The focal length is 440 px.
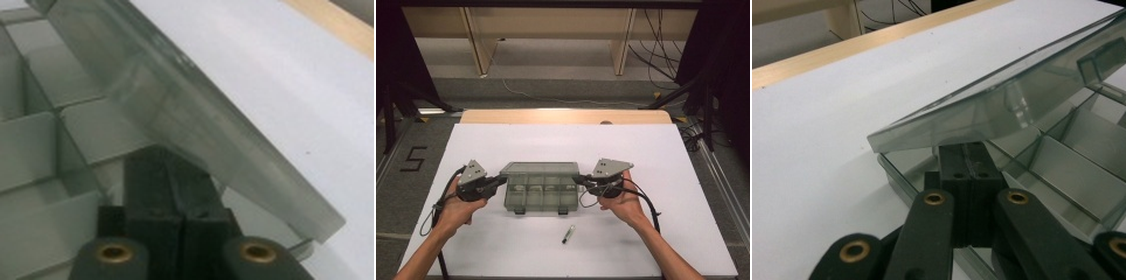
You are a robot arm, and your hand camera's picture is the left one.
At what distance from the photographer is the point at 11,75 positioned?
0.701ft

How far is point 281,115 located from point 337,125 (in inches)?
1.43

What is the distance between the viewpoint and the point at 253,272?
67 millimetres

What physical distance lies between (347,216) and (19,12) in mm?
214

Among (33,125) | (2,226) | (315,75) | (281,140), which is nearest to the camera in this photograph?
(2,226)

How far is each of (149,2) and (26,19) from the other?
0.146 metres

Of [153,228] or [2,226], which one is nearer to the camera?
[153,228]

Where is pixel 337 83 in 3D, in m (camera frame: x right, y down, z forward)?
(0.107, -0.041, 0.337)

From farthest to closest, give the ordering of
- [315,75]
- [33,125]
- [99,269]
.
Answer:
[315,75], [33,125], [99,269]

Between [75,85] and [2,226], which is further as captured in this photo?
[75,85]

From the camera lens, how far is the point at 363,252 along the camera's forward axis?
224mm

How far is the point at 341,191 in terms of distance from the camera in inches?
9.96

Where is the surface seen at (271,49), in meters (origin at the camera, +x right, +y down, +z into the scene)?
(0.063, -0.071, 0.355)

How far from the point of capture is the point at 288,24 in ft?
1.288

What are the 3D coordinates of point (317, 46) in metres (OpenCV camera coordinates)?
(0.103, -0.075, 0.374)

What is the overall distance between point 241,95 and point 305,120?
0.044 metres

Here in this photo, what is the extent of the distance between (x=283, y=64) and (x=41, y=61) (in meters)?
0.191

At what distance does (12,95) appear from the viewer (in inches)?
8.72

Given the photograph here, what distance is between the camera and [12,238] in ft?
0.476

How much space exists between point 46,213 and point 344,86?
0.257 m

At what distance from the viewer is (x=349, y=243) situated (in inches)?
8.92

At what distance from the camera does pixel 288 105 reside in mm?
305

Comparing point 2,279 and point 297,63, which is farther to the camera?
point 297,63
